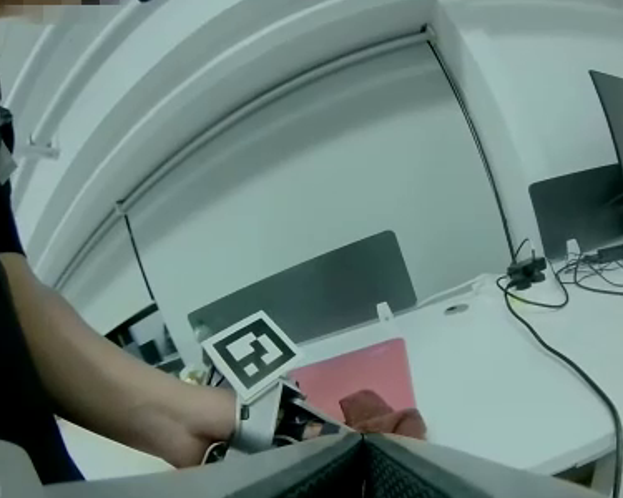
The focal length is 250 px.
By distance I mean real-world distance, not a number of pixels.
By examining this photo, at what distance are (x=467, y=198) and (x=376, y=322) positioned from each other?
0.603 meters

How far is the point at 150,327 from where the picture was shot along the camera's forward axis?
1.821m

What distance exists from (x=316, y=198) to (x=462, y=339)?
0.788 metres

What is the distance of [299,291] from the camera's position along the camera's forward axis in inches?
30.50

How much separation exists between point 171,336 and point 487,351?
1.517 metres

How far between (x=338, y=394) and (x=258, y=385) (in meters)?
0.278

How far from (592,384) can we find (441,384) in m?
0.202

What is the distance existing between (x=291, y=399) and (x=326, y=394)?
0.886ft

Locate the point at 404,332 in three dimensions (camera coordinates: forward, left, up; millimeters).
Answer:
(547, -220, -198)

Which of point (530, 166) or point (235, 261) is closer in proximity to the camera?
point (530, 166)

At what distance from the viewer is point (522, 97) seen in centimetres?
60.6

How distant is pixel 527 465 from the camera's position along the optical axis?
111mm

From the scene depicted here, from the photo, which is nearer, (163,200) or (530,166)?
(530,166)

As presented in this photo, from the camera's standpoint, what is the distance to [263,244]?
3.669ft

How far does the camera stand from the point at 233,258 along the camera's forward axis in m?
1.169

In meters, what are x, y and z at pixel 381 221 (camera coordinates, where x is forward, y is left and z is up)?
(0.959, -0.265, 0.112)

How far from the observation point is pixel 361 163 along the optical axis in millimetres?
979

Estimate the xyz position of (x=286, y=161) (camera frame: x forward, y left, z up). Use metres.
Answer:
(1.077, 0.109, 0.365)

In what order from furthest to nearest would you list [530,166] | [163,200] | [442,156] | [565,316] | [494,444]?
[163,200] > [442,156] > [530,166] > [565,316] > [494,444]

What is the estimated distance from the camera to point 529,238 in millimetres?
660

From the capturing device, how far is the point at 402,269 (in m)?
0.681

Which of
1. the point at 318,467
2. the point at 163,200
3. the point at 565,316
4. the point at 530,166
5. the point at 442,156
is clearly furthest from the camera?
the point at 163,200

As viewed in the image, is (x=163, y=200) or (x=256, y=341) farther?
(x=163, y=200)
